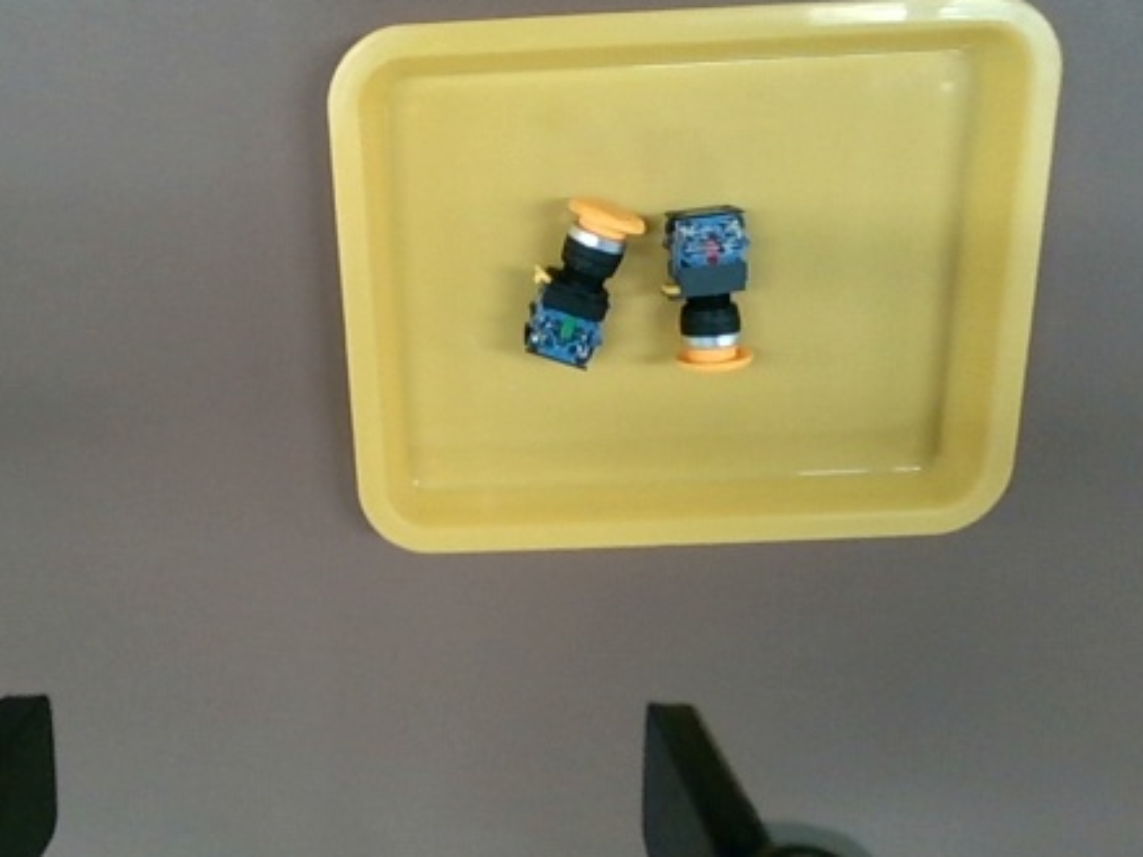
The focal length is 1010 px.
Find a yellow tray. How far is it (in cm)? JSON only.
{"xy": [419, 253], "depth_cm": 51.1}
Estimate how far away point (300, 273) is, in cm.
51.5
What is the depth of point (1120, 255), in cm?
49.8
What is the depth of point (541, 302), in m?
0.49
